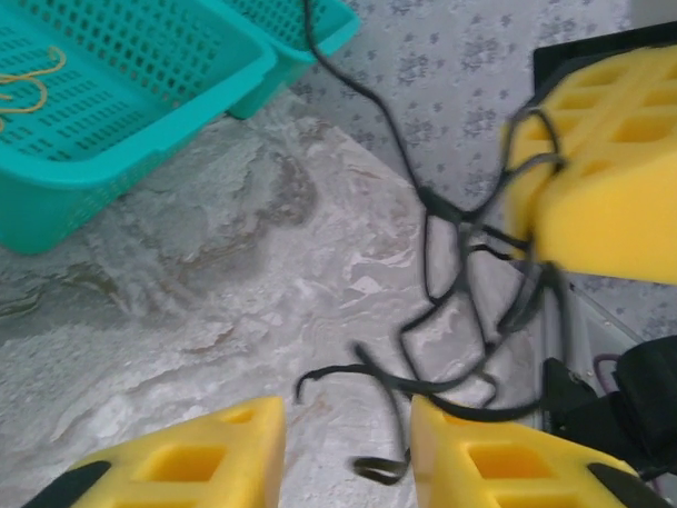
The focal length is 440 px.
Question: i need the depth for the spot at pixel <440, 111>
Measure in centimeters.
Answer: Approximately 60 cm.

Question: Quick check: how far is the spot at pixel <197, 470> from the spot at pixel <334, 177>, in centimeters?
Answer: My estimate is 44 cm.

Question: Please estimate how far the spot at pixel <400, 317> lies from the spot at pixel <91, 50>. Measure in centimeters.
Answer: ~36 cm

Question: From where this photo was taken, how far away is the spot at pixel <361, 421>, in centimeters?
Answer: Roughly 30 cm from the viewpoint.

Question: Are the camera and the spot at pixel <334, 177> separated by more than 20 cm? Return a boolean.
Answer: True

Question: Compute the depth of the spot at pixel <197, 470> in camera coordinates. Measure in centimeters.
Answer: It's about 7 cm away.

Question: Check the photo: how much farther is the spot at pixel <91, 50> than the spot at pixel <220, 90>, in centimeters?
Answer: Something like 10 cm.

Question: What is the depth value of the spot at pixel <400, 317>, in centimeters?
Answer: 40 cm or so.

